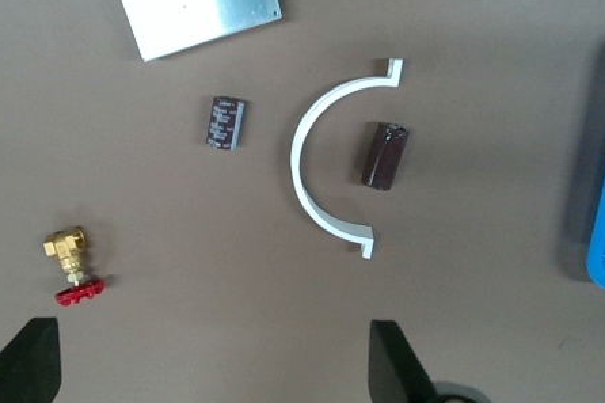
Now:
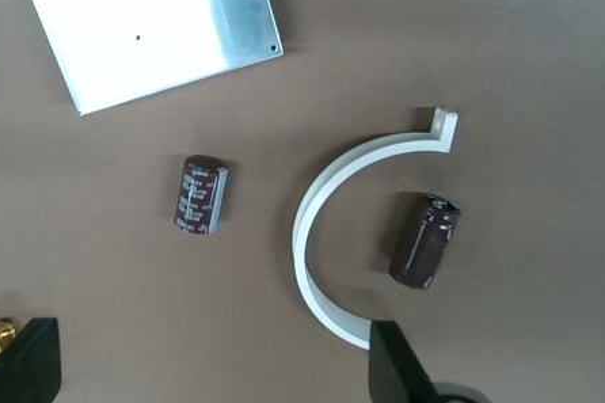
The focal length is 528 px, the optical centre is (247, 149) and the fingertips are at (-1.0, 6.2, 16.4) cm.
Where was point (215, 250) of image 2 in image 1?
[234, 166]
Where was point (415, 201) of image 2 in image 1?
[377, 128]
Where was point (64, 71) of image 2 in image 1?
[134, 33]
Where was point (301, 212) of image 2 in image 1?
[296, 136]
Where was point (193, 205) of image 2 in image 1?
[220, 128]
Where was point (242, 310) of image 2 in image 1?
[254, 214]
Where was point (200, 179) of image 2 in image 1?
[225, 108]
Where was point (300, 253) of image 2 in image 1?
[296, 167]
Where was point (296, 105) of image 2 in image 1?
[291, 57]
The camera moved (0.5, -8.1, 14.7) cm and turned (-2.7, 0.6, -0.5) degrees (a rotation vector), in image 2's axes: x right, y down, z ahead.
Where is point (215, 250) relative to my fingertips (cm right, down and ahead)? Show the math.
Same point in image 1: (234, 166)
Lens distortion: small
With the camera's turn undone = (234, 166) rotated by (2.7, -0.6, 0.5) degrees = (228, 141)
Parallax in y = 141 - 250 = -109 px
Pixels from centre = 141 - 149 = -8 px
Depth = (focal length * move down - pixels from centre * move ahead) / parallax = (528 * (-8.1) - (-8) * 14.7) / (-109) = (-4276.8 - (-117.6)) / (-109) = -4159.2 / (-109) = 38.2 cm
Right of the camera = (x - centre x) * depth / focal length = (215 - 247) * 38.2 / 528 = -2.3 cm
Down from the camera = (y - centre y) * depth / focal length = (250 - 149) * 38.2 / 528 = 7.3 cm
Offset = (right, down, depth) - fingertips = (-2.3, 7.3, 38.2) - (-1.0, 6.2, 16.4) = (-1.3, 1.1, 21.8) cm
Would the fingertips close on that exact spot? no
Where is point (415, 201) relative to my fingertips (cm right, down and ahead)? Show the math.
Same point in image 1: (377, 128)
Lens distortion: small
With the camera's turn undone = (377, 128) rotated by (2.7, -0.6, 0.5) degrees = (372, 104)
Parallax in y = 104 - 201 = -97 px
Pixels from centre = 104 - 149 = -45 px
Depth = (focal length * move down - pixels from centre * move ahead) / parallax = (528 * (-8.1) - (-45) * 14.7) / (-97) = (-4276.8 - (-661.5)) / (-97) = -3615.3 / (-97) = 37.3 cm
Right of the camera = (x - centre x) * depth / focal length = (415 - 247) * 37.3 / 528 = 11.9 cm
Down from the camera = (y - centre y) * depth / focal length = (201 - 149) * 37.3 / 528 = 3.7 cm
Offset = (right, down, depth) - fingertips = (11.9, 3.7, 37.3) - (-1.0, 6.2, 16.4) = (12.9, -2.5, 20.9) cm
Would the fingertips close on that exact spot? no
